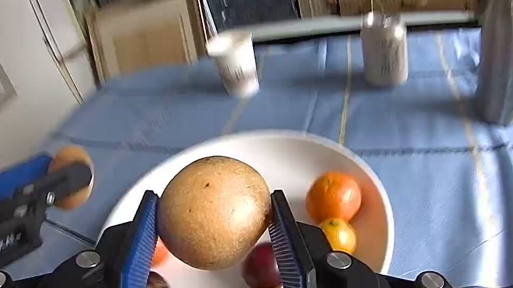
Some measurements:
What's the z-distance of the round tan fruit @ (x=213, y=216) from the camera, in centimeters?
10.7 cm
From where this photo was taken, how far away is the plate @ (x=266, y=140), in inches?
13.7 in
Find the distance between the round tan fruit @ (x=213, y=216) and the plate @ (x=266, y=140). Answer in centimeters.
24.7 cm
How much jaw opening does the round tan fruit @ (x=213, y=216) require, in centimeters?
4.0 cm
